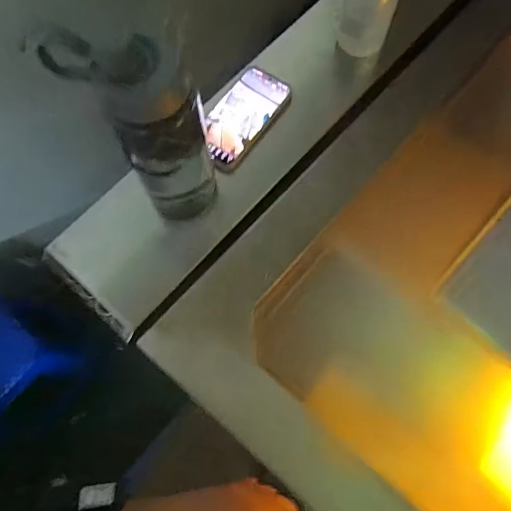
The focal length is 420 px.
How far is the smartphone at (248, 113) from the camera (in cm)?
58.3
